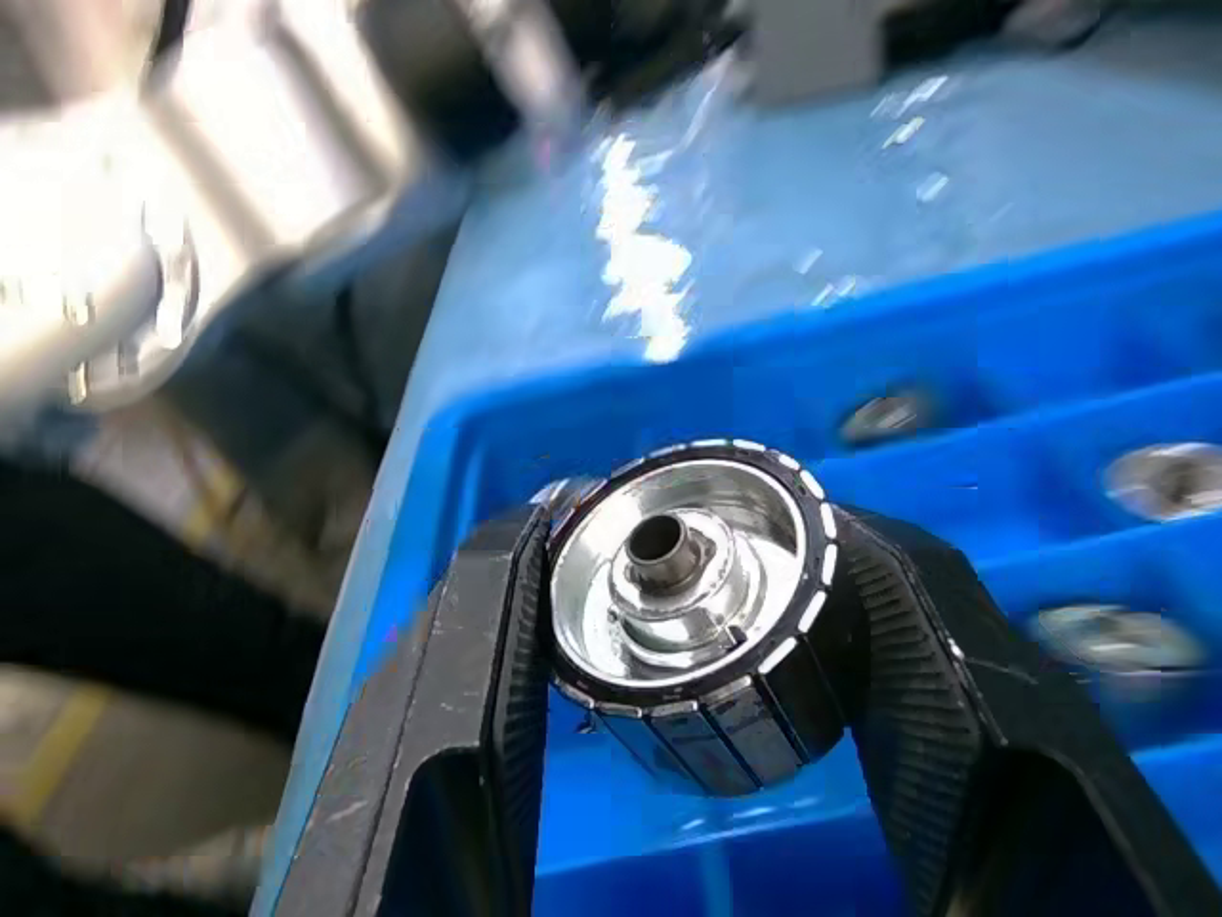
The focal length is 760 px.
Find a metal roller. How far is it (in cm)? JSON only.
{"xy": [694, 574], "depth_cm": 8.0}
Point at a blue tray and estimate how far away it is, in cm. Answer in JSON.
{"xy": [1003, 486], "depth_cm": 19.3}
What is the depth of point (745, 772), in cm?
8.2
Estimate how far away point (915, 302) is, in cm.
21.8
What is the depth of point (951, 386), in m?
0.23
